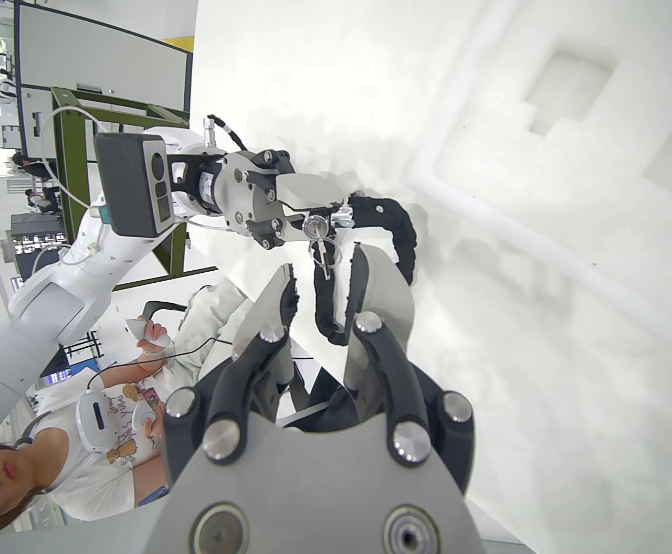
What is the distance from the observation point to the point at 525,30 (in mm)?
147

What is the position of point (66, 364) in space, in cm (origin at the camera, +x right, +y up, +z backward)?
(-439.2, -164.3, -399.3)

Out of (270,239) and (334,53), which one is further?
(334,53)

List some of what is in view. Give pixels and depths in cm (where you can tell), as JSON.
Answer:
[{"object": "white foam tray", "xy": [524, 209], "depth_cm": 17.4}, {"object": "silver key", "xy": [322, 257]}, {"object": "chrome lock cylinder", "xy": [315, 226], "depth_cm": 18.9}]

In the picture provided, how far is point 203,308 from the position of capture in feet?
2.604

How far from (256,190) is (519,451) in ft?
1.226

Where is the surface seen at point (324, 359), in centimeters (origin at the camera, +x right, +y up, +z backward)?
(-0.3, -14.8, -40.5)

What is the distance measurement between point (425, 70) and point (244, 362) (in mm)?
285

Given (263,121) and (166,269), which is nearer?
(263,121)

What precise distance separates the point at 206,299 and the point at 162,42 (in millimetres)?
1520

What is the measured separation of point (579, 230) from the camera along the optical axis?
0.515 feet

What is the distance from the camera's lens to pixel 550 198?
0.164 m

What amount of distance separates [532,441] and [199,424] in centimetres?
32.8

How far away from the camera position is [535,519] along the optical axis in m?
0.244

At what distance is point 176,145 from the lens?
27.9 cm

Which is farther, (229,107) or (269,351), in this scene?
(229,107)

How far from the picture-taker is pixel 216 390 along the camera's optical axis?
0.071 m

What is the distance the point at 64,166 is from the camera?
713 mm
